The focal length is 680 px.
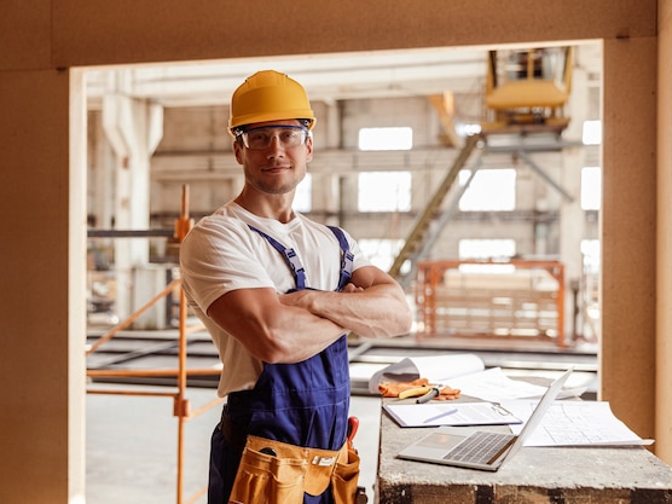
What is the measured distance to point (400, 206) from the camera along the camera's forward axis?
2275 cm

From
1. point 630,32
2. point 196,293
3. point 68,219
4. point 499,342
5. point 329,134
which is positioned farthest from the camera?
point 329,134

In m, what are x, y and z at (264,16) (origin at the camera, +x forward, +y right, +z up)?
(3.82, -0.40, 1.32)

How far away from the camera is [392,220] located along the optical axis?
22675 millimetres

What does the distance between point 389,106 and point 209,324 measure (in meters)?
21.3

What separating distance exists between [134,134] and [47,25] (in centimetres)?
1238

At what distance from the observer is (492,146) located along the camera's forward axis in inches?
537

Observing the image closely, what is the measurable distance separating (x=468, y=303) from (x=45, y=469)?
993 cm

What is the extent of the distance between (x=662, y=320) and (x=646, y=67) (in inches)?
49.9

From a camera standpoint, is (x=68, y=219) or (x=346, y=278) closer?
(x=346, y=278)

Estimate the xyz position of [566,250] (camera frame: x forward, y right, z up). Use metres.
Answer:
(14.43, 4.91, 0.03)

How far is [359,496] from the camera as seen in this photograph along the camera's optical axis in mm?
2419

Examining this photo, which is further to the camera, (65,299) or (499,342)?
(499,342)

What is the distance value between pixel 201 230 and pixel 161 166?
75.8 feet

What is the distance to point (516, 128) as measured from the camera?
13233mm

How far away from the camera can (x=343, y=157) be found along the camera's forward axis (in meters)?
22.2

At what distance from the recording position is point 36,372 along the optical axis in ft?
13.8

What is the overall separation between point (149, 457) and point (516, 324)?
8.11 metres

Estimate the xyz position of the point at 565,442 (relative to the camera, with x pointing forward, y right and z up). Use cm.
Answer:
(202, 68, -57)

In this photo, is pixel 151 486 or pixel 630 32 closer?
pixel 630 32

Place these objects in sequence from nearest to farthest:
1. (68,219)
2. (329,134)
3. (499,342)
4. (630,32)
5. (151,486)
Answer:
1. (630,32)
2. (68,219)
3. (151,486)
4. (499,342)
5. (329,134)

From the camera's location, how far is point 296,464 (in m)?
2.18

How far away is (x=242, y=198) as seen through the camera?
8.12 feet
